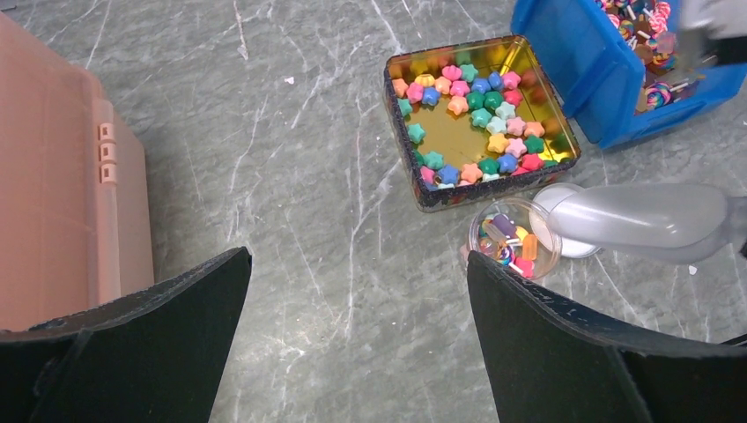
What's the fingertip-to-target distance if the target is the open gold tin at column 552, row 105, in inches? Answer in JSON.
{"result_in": 14.2}
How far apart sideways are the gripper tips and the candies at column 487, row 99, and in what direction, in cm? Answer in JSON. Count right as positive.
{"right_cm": 14.0}
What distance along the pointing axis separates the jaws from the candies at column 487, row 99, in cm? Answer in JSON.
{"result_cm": 31.1}
